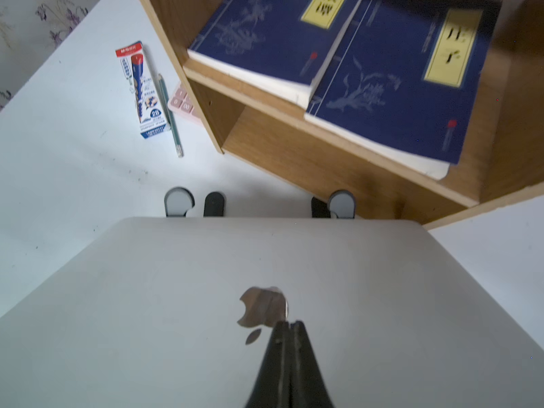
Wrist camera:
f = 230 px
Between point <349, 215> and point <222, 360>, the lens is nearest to point <222, 360>.
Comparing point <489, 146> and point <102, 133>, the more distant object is point <102, 133>.
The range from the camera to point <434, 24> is 221 mm.
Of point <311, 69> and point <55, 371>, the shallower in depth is point <55, 371>.
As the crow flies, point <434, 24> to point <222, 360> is 324 mm.
